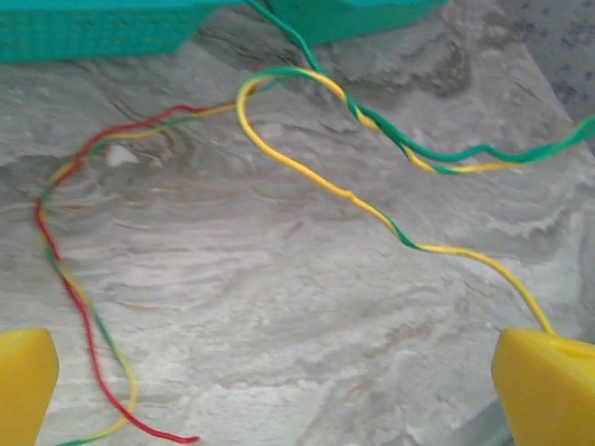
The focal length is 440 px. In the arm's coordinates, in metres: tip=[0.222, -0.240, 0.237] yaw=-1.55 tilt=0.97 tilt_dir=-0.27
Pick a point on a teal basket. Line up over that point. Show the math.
Teal basket: pixel (31, 3)
Spot straight below the gripper: (140, 388)
Offset right in the picture ≈ -0.095 m
Offset up in the picture ≈ 0.183 m
Picture right, in the arm's axes = (cos(yaw), sin(yaw)) = (cos(-1.55), sin(-1.55)) = (0.021, -1.000)
Picture up, in the arm's axes = (-sin(yaw), cos(yaw)) = (1.000, 0.021)
Move = offset right × picture right + offset up × picture up = -0.095 × (0.021, -1.000) + 0.183 × (1.000, 0.021) = (0.181, 0.099) m
New position = tip + move = (0.222, -0.240) + (0.181, 0.099) = (0.403, -0.141) m
Length of the move = √(0.181² + 0.099²) = 0.206 m
Lined up before moving (within 0.02 m)? 0.206 ≥ 0.02, so no
